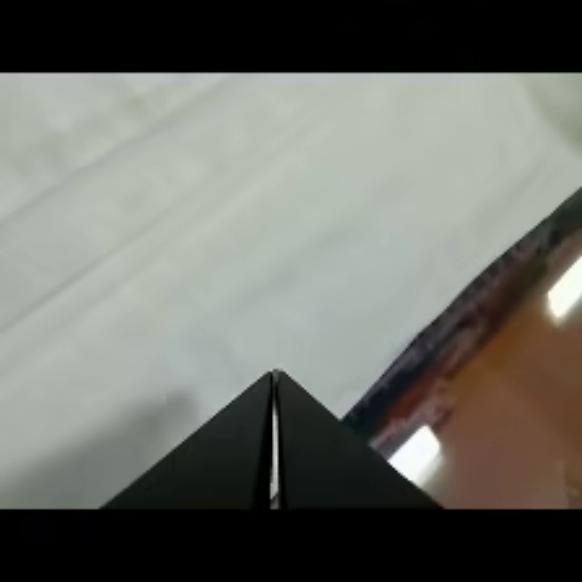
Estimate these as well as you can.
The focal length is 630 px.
1. Need to know the nearer one: the spot at (29, 216) or the spot at (359, 180).
the spot at (29, 216)
2. Depth reading at the spot at (58, 430), in meters?
~0.210 m
3. The spot at (372, 214) is it farther from camera than the spot at (211, 258)? Write 1 for yes and 0 for no.
1
4. Is the spot at (450, 201) in excess of 0.2 m from the lens? Write 1 for yes and 0 for no.
1
5. Compute the norm of the vector from the spot at (211, 258) to the spot at (450, 201). Use meters.
~0.126 m
